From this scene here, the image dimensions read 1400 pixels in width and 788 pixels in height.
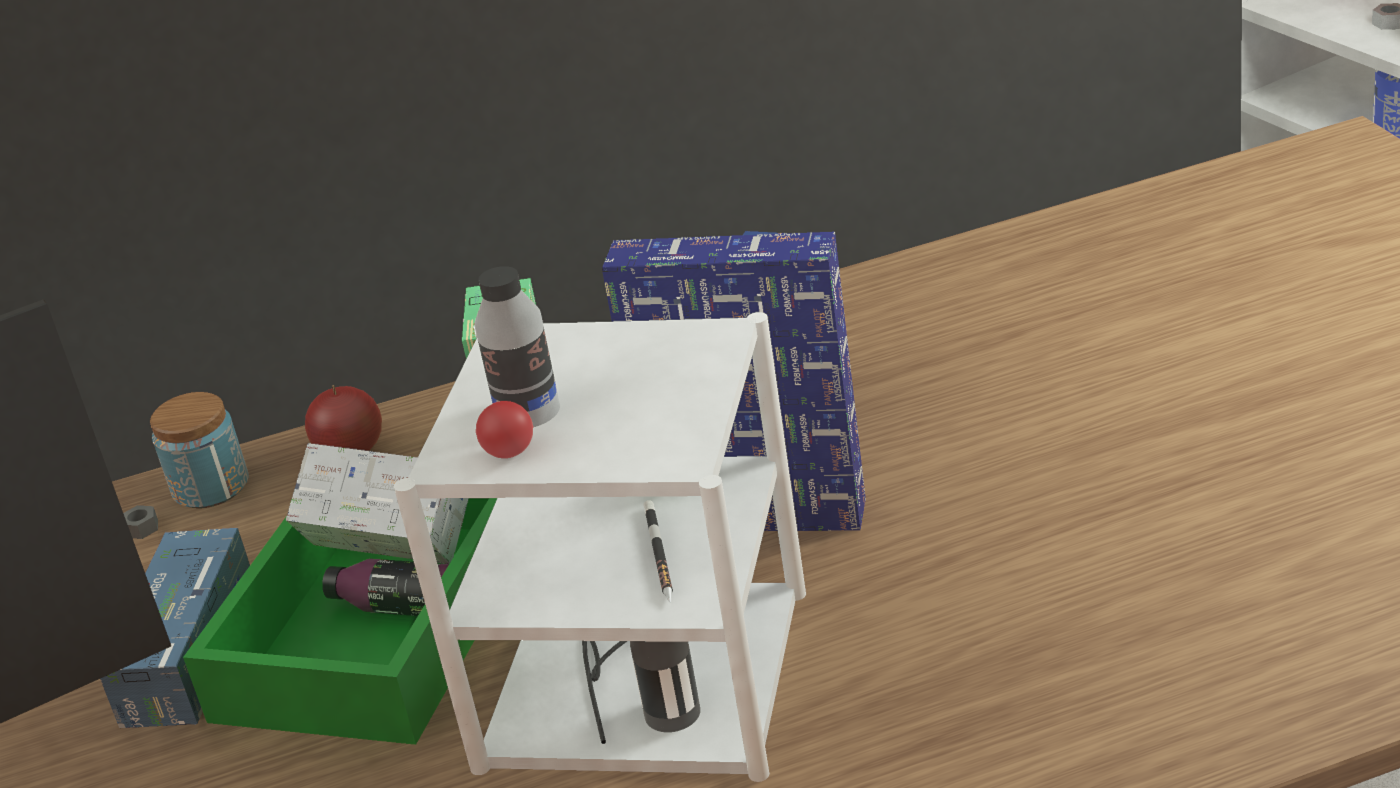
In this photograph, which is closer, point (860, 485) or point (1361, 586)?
point (1361, 586)

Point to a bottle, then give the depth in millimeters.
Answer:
[378, 586], 1800 millimeters

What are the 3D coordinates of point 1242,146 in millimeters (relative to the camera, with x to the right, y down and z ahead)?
(783, -357, 2895)

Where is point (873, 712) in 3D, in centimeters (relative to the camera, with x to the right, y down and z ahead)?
(14.2, 26.0, 163.6)

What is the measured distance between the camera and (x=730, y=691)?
1662mm

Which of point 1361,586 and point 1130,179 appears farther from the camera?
point 1130,179

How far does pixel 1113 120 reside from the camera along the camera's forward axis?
262.4 centimetres

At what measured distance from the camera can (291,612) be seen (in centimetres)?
184.8

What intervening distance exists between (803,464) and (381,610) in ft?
1.32

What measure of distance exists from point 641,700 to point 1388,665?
598 mm

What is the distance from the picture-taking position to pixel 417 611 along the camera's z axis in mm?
1798

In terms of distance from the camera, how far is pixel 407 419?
2112mm

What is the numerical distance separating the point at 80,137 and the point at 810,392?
0.93 meters

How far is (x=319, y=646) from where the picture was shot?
1804mm

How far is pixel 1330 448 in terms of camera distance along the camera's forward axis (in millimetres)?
1848

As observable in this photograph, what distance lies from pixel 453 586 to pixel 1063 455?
59.0 centimetres

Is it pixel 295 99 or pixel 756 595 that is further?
pixel 295 99

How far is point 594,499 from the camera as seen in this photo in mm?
1680

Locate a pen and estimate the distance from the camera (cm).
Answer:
[658, 549], 159.6 cm
